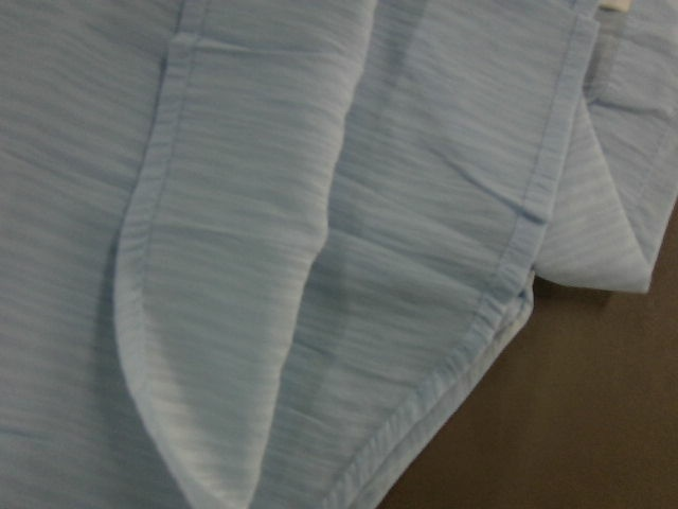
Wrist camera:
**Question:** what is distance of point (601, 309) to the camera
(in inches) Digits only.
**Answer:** 7.1

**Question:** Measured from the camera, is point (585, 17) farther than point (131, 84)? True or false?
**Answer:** True

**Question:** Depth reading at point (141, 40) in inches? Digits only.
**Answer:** 6.2

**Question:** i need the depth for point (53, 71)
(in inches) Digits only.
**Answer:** 6.0

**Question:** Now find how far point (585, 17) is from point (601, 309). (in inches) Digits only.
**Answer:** 4.3

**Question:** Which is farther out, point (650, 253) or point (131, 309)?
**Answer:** point (650, 253)

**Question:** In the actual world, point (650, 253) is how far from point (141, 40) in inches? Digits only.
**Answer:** 7.5

